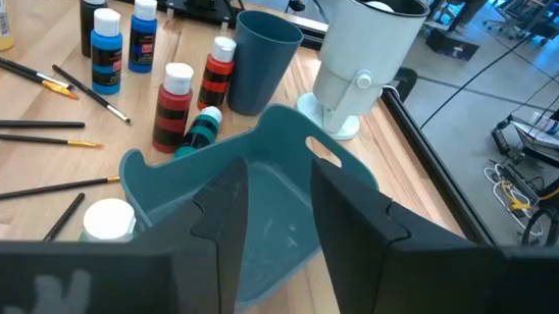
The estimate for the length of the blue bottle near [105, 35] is 10 cm.
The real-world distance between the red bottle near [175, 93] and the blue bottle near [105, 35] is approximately 12 cm.
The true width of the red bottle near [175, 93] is 3 cm.
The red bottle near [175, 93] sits 32 cm from the camera.
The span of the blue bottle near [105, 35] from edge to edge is 3 cm.
